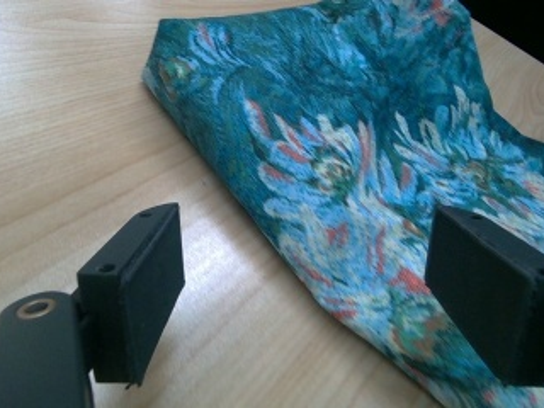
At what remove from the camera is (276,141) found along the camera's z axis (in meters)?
0.142

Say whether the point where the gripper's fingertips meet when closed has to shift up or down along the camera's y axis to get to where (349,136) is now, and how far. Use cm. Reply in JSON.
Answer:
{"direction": "up", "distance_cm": 3.5}

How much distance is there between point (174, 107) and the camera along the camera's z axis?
157 mm

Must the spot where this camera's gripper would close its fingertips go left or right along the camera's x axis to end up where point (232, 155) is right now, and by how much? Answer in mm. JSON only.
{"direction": "left", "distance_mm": 26}

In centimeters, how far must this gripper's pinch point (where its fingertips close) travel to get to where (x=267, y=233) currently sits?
2.8

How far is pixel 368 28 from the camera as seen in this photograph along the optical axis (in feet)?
0.713

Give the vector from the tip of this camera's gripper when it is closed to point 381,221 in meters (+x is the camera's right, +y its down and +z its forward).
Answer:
(0.031, 0.000, 0.026)

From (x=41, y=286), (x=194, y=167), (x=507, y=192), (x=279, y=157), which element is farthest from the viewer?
(x=507, y=192)

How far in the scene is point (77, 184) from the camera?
0.138m

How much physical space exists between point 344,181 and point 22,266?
0.112m

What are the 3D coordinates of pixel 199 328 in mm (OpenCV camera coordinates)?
(-23, 41, 119)

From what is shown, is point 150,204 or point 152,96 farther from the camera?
point 152,96

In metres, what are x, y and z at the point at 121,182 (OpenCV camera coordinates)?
(-0.059, -0.008, 0.144)

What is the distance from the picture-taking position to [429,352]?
0.379 ft

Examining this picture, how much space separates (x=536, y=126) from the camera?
293mm

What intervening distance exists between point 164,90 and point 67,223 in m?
0.068

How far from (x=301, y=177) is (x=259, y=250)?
1.30 inches

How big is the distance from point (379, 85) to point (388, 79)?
0.052ft

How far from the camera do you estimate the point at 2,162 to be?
0.134 m

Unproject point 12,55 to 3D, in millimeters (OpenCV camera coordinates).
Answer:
(-120, -69, 168)

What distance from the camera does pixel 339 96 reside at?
0.590ft

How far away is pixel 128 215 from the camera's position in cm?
13.6

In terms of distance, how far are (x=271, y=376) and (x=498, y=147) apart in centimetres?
20.4

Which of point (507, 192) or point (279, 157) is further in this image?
point (507, 192)

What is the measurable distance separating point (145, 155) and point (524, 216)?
0.185 meters

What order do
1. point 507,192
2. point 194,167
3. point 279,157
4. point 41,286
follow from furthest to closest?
point 507,192, point 194,167, point 279,157, point 41,286

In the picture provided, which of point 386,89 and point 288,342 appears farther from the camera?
point 386,89
